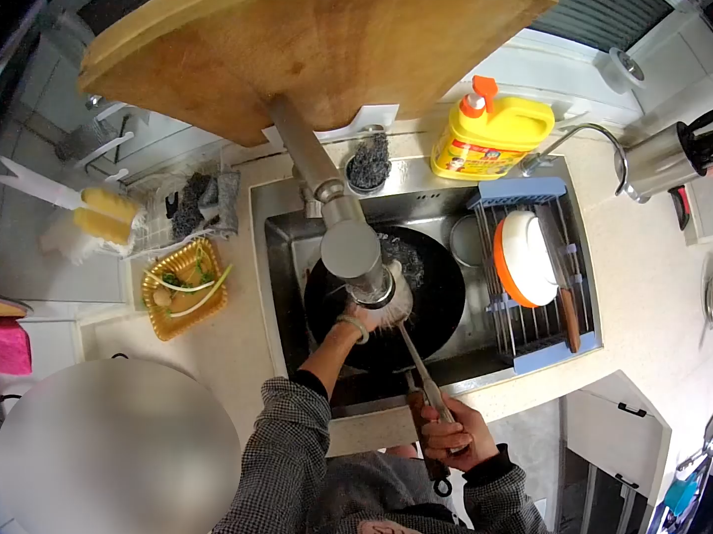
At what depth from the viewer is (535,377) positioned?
0.50m

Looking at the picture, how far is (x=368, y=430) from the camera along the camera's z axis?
49.0cm

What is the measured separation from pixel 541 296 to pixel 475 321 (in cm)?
37.9

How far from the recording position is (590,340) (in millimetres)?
497

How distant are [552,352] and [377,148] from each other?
1.657 feet

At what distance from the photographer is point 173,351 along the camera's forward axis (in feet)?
1.73

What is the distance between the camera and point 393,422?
0.48m

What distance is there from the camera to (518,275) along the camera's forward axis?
1.649 feet

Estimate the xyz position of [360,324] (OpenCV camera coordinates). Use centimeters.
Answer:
(0.5, 9.8, 52.2)

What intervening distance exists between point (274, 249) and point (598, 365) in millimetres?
719

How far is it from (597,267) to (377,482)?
0.67 meters

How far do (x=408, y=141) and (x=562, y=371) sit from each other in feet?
1.85

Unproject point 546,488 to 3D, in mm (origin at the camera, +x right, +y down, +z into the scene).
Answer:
(1129, 1368, 1235)

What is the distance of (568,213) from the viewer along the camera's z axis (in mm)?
541

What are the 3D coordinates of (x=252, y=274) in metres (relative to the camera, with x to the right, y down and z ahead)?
(-0.185, 0.011, 0.523)

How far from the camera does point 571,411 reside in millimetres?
1051

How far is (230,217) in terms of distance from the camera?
47.0 centimetres
